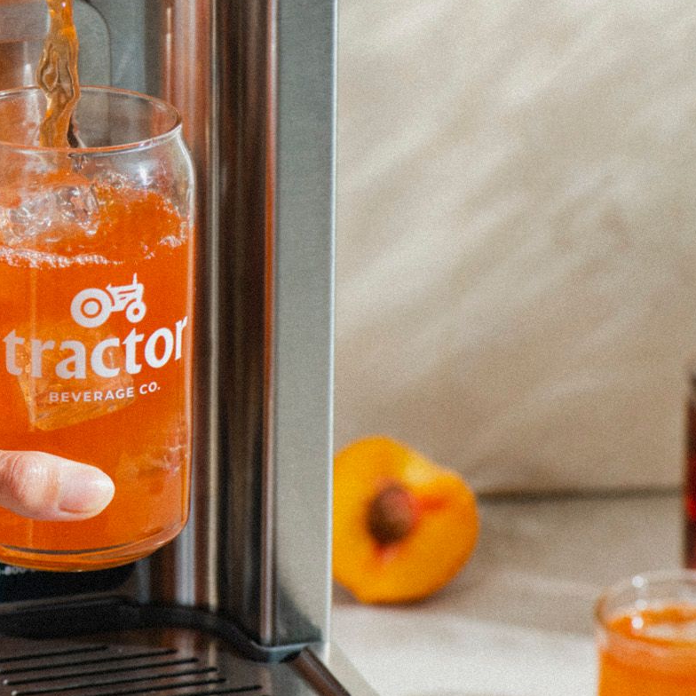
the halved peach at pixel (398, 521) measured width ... 7 centimeters
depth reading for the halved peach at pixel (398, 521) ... 126 centimeters
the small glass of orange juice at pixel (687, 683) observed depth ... 110 centimeters
